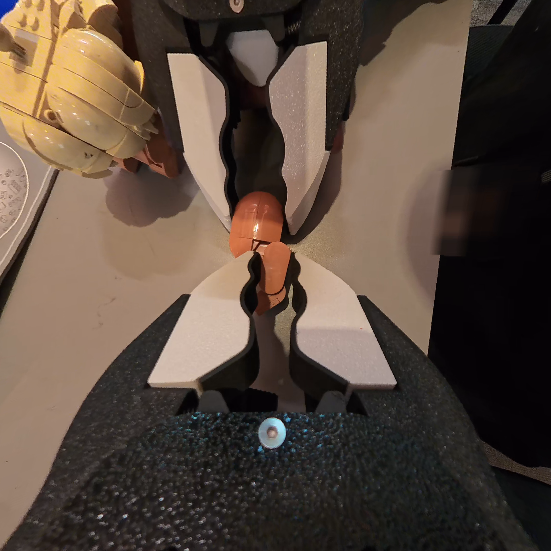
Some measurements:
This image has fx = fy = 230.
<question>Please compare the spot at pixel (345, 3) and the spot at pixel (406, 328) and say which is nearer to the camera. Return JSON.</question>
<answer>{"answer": "spot at pixel (345, 3)"}</answer>
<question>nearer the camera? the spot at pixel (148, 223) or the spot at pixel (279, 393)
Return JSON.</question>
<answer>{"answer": "spot at pixel (279, 393)"}</answer>
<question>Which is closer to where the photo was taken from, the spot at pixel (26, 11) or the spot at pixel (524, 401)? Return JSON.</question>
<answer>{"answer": "spot at pixel (26, 11)"}</answer>
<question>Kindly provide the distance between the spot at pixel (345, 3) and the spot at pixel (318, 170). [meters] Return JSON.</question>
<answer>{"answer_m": 0.059}</answer>
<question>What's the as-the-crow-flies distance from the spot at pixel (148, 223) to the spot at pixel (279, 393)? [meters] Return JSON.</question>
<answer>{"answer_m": 0.158}</answer>
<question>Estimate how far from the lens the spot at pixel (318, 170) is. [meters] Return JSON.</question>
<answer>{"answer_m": 0.123}</answer>
